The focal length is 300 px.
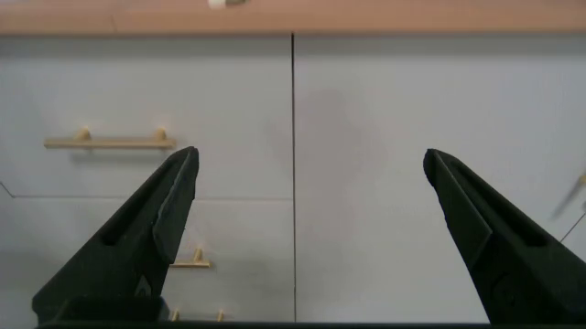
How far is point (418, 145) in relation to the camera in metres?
0.385

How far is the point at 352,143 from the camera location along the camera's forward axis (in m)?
0.384

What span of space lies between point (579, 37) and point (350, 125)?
0.789 feet

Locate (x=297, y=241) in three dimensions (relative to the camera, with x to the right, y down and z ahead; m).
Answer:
(0.011, 0.137, 0.522)

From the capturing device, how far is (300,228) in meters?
0.498

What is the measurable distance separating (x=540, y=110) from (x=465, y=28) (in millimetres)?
162

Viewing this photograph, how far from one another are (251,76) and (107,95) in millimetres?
164

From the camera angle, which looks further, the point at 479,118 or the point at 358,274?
the point at 358,274

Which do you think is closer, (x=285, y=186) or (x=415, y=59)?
(x=415, y=59)

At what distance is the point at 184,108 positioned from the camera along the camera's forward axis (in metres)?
0.346

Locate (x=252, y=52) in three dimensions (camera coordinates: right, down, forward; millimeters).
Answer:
(-39, -113, 304)

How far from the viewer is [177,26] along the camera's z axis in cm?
27.6

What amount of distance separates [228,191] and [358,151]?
193 mm

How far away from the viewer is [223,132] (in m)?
0.369

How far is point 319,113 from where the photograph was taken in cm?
35.5

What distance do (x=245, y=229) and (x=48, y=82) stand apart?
32.5cm

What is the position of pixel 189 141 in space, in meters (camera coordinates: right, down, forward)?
(-0.127, -0.028, 0.375)

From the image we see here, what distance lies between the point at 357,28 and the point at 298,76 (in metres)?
0.076

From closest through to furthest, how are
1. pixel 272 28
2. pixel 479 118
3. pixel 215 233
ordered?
pixel 272 28
pixel 479 118
pixel 215 233

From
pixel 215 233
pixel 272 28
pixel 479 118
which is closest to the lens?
pixel 272 28

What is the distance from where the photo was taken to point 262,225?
1.608 feet

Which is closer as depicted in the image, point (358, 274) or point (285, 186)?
point (285, 186)

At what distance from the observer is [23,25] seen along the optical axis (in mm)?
274
